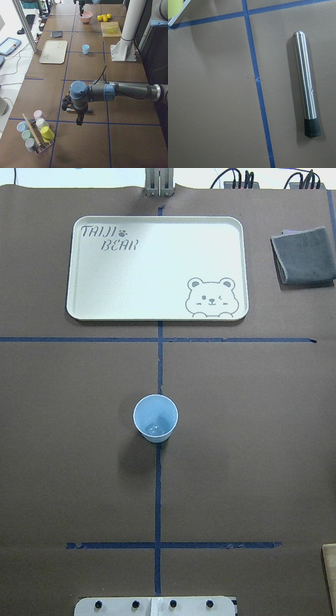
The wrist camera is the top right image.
Query: From this vantage point, how far off is the muddler seen at (305, 87), in mm?
Result: 353
Query: From this vantage point, how far off is the spot at (195, 8), in mm?
Result: 348
Query: From this vantage point, how far off is the spot at (245, 71), in mm?
Result: 362
